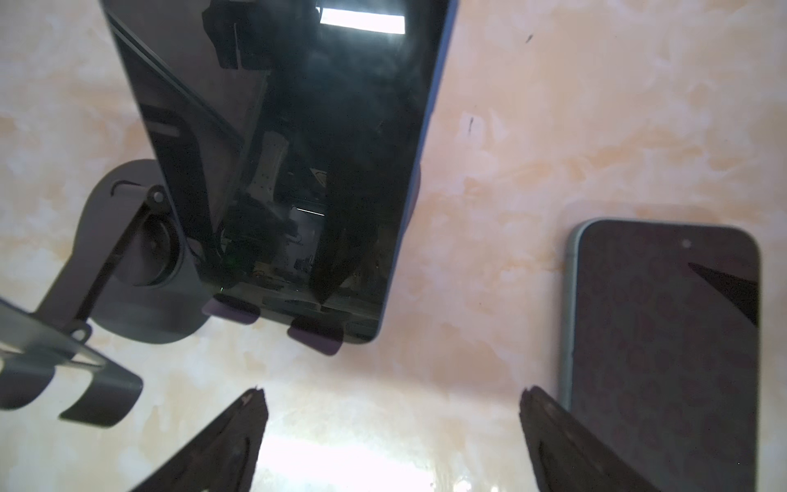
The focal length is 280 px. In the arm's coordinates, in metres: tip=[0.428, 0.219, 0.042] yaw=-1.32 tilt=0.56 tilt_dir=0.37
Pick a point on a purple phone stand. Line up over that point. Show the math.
Purple phone stand: pixel (316, 338)
Spot straight below the gripper: (393, 372)
Offset right in the picture ≈ -0.028 m
Offset up in the picture ≈ 0.019 m
Picture right, in the arm's axes = (cos(yaw), sin(yaw)) = (cos(-1.32), sin(-1.32)) = (0.248, -0.969)
Picture up, in the arm's axes = (-sin(yaw), cos(yaw)) = (0.969, 0.248)
Move = offset right × picture right + offset up × picture up = -0.028 × (0.248, -0.969) + 0.019 × (0.969, 0.248) = (0.011, 0.032) m
Goal = tip + move = (0.428, 0.219) + (0.011, 0.032) = (0.439, 0.251) m
Distance to move = √(0.011² + 0.032²) = 0.034 m
Already lined up (within 0.02 m)? 0.034 ≥ 0.02, so no
